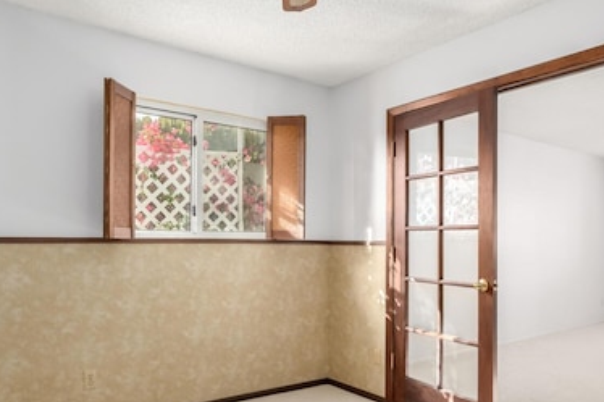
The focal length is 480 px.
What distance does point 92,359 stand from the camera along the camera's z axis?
2.94 meters

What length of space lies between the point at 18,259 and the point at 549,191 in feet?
20.4

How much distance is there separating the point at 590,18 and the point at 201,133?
250cm

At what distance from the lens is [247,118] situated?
3834 millimetres

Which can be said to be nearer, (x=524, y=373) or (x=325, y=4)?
(x=325, y=4)

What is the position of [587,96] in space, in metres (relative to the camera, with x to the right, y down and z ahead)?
(2.57, -0.93, 4.47)

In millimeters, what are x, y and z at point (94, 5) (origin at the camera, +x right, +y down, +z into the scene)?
(-1183, -1102, 2863)

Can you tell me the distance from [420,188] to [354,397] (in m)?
1.70

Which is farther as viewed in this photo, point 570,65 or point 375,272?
point 375,272

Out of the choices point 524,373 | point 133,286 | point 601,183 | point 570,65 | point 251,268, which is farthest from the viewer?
point 601,183

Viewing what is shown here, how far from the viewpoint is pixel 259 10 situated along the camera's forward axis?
2913mm

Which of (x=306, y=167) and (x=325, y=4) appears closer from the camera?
(x=325, y=4)

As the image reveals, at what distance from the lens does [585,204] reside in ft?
23.2

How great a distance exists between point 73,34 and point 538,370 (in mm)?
4727

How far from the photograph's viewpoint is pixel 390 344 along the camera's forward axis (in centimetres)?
353

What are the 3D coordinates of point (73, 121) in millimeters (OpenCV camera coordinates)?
(-1405, -477, 3026)

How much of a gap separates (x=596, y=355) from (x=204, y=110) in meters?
4.70

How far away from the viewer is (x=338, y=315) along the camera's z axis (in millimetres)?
4013

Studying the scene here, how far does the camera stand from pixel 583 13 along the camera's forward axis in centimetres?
264

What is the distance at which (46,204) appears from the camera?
288cm

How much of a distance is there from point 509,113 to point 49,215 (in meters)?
4.43

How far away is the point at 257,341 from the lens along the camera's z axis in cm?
368

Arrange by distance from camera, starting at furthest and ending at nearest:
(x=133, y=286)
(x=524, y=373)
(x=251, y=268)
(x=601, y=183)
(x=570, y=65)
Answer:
(x=601, y=183) > (x=524, y=373) > (x=251, y=268) > (x=133, y=286) > (x=570, y=65)
